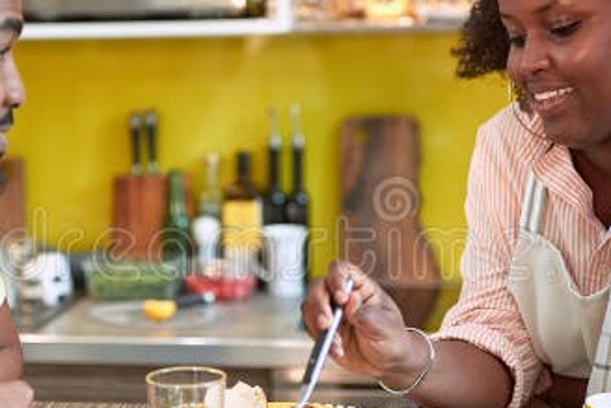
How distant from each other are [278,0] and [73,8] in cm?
49

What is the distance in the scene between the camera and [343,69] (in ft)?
11.6

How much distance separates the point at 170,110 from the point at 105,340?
847 millimetres

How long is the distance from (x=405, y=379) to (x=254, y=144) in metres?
1.95

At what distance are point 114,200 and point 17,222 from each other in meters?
0.28

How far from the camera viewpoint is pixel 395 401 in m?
2.76

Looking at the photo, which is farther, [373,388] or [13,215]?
[13,215]

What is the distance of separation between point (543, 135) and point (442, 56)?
154 cm

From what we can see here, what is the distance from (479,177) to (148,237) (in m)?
1.65

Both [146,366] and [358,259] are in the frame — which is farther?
[358,259]

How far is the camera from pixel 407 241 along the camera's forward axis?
350 cm

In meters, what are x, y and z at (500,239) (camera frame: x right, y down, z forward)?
(0.30, 0.05, 2.02)

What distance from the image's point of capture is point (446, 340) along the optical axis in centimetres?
188

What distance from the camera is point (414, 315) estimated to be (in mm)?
3166

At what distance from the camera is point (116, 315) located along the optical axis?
10.5ft

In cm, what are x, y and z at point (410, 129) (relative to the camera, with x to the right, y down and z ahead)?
(28, -20, 350)

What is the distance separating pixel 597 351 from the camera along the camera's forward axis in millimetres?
1838

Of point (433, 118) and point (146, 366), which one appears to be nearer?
point (146, 366)

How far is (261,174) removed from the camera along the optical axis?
360cm

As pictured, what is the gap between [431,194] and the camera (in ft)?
11.6

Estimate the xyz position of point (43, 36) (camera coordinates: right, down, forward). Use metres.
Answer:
(-0.63, -0.40, 3.16)
